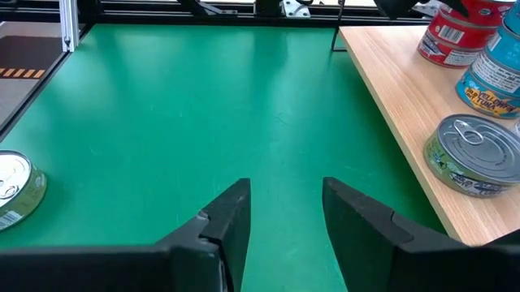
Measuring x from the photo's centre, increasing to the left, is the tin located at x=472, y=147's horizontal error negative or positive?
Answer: negative
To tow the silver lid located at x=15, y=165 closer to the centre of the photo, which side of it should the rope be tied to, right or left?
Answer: right
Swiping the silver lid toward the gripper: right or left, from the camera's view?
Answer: right
